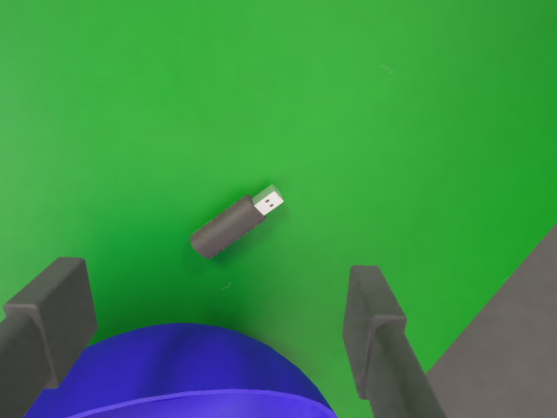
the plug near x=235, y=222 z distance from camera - 157mm
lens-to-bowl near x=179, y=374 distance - 134mm
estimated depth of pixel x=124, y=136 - 131mm
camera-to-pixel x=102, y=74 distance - 116mm
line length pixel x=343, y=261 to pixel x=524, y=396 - 535mm
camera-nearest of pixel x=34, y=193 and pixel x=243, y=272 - pixel x=34, y=193
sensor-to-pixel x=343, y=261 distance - 211mm
